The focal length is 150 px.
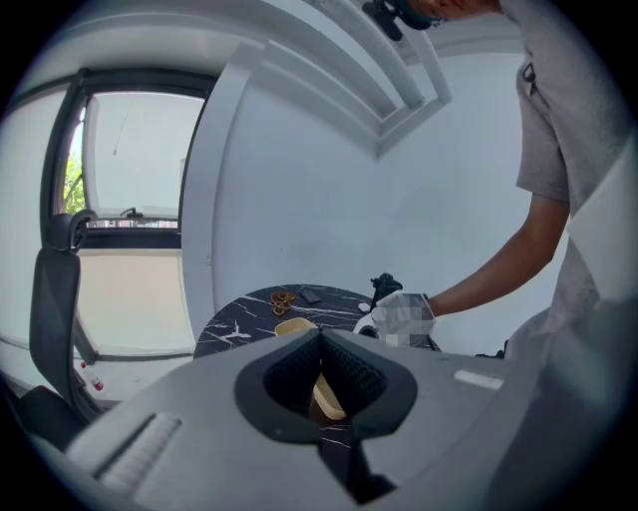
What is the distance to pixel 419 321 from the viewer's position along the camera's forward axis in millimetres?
193

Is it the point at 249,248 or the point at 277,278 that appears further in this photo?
the point at 277,278

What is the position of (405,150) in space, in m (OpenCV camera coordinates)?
(0.578, -0.697, 0.797)

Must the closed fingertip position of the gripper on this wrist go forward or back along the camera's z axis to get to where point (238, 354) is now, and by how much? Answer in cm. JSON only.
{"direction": "back", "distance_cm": 4.7}

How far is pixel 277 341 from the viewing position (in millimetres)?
83

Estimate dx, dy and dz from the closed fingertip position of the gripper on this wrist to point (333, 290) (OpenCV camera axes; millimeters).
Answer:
(76, 142, 694)

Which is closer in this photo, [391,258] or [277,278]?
[277,278]

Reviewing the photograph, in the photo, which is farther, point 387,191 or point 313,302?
point 387,191

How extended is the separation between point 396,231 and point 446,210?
319 millimetres

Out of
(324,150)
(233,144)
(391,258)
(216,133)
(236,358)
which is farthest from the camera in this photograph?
(391,258)

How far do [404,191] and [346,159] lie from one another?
1.350 feet

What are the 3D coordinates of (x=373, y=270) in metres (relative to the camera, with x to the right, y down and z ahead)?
(0.387, 0.111, 1.013)

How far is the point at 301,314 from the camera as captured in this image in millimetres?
550

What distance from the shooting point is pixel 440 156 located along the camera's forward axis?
0.636 metres

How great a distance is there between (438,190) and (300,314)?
0.957 m

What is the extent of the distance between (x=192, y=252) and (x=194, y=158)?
12.65 inches

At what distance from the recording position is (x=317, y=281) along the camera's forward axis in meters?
0.899

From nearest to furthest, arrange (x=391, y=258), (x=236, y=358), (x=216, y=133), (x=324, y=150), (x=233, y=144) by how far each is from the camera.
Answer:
(x=236, y=358) < (x=216, y=133) < (x=233, y=144) < (x=324, y=150) < (x=391, y=258)

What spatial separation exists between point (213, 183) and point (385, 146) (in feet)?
3.659

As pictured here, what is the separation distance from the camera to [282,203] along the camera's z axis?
649 millimetres

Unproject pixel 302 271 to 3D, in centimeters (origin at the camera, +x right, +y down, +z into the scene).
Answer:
(-8.4, 9.2, 81.4)

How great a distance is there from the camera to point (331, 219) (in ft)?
2.763

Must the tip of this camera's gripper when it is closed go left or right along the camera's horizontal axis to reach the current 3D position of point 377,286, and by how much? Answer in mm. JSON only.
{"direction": "right", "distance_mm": 193}

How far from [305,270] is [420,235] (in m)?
0.692

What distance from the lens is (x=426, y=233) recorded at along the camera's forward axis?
2.442 feet

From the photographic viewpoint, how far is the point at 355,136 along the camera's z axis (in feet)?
2.609

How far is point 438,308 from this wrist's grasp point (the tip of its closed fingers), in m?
0.263
